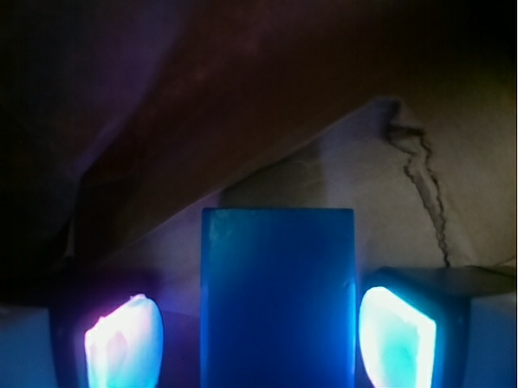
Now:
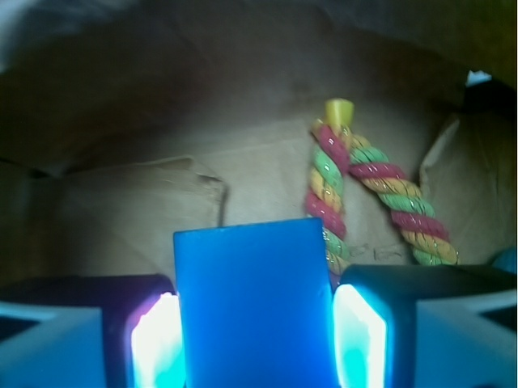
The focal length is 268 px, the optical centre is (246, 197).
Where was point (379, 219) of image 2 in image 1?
out of view
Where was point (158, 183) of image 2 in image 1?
[284, 163]
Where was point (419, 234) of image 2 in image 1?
out of view
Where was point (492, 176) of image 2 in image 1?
out of view
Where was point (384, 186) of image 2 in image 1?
out of view
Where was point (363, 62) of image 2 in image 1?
out of view
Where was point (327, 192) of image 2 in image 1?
out of view
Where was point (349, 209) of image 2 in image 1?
out of view
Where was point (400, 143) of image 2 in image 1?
out of view
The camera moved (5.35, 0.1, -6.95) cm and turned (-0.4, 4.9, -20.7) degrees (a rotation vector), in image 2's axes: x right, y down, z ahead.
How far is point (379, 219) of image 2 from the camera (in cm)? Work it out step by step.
Same point in image 1: out of view, so can't triangulate
Depth ≈ 13.5 cm
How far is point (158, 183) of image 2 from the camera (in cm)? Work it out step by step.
Same point in image 1: (284, 163)
Lens distortion: small
With the camera's turn undone = (284, 163) rotated by (0.4, -4.9, 20.7) degrees = (271, 173)
Parallax in x = 271 − 158 = 113 px
Pixels from centre = 271 − 246 = 25 px
Depth = (focal length × move right − pixels from centre × move ahead) ÷ parallax = (268 × 5.35 − 25 × (-6.95)) ÷ 113 = (1433.8 − (-173.75)) ÷ 113 = 1607.55 ÷ 113 = 14.2 cm
